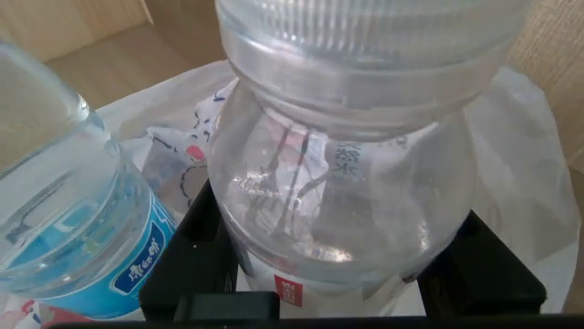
Of the blue-labelled bottle at column 73, row 238 and pixel column 540, row 41, nearest the camera position is the blue-labelled bottle at column 73, row 238.
Between pixel column 22, row 246 and the blue-labelled bottle at column 73, row 238, the distance is 1.4 centimeters.
Comparing how far pixel column 547, row 57 and pixel column 22, row 246 are from the camera, the farther is pixel column 547, row 57.
